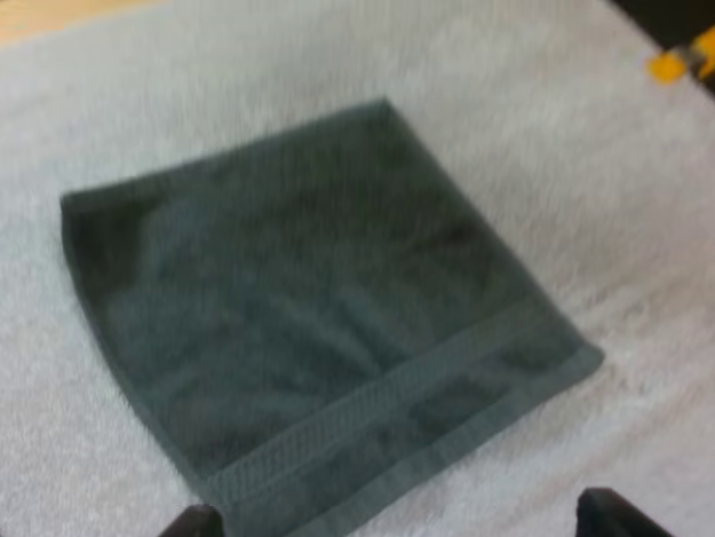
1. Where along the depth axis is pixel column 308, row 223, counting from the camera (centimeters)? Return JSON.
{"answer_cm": 46.8}
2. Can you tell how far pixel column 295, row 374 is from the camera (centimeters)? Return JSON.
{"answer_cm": 41.4}
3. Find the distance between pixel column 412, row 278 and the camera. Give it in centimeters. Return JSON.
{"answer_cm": 46.1}
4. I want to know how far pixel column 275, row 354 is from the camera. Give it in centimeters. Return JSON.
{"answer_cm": 41.9}
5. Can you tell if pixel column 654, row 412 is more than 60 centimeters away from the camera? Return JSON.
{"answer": false}
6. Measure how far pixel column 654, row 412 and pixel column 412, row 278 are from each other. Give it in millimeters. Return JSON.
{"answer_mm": 175}
